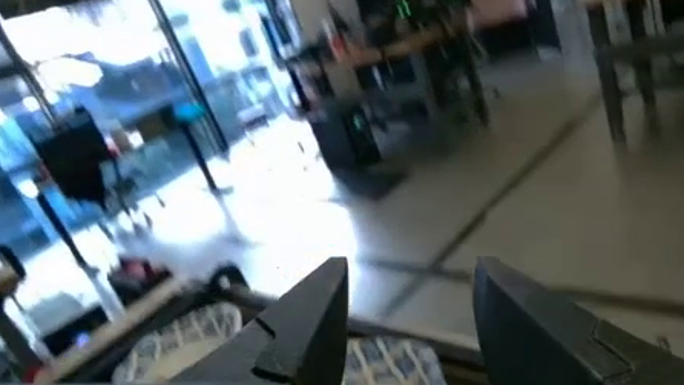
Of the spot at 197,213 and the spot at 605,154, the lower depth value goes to the spot at 605,154.
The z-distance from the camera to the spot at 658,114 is 2.7 m.
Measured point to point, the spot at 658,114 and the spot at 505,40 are 1.6 m apart.
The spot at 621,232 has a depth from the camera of 1.9 m.
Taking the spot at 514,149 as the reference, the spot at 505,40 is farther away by 1.1 m.
